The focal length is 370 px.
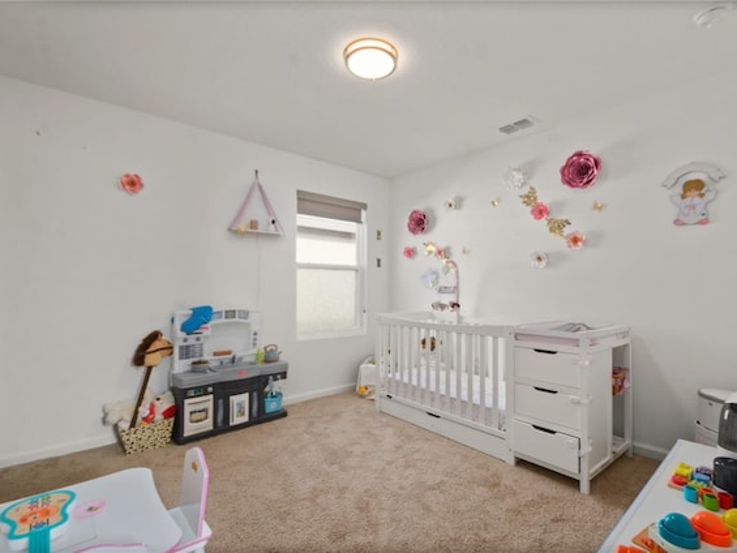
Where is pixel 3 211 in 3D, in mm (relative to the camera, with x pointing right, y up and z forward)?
(-2174, 385, 2304)

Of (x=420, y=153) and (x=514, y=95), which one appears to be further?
(x=420, y=153)

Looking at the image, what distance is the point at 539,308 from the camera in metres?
2.84

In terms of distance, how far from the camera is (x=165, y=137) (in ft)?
9.28

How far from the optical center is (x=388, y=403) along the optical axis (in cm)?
309

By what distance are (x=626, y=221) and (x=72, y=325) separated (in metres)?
3.71

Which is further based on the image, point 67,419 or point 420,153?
point 420,153

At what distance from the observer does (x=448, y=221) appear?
3581mm

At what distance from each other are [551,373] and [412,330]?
1.16 m

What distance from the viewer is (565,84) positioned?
221cm

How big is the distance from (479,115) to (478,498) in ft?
7.99

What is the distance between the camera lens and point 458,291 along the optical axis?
345 centimetres

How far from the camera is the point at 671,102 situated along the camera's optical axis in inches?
87.3

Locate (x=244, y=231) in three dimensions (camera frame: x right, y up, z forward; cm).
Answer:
(-102, 37, 312)

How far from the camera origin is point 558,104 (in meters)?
2.45

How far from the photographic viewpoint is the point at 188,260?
2.93 meters

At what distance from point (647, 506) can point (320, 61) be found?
2.46 m

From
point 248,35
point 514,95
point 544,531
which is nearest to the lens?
point 544,531

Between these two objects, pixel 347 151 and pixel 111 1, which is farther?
pixel 347 151

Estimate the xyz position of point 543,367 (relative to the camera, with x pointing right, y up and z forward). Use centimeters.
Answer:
(100, -52, 206)

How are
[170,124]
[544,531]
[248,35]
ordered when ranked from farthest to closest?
[170,124], [248,35], [544,531]

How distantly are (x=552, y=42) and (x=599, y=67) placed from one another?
42 cm

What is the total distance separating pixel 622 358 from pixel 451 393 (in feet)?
3.74
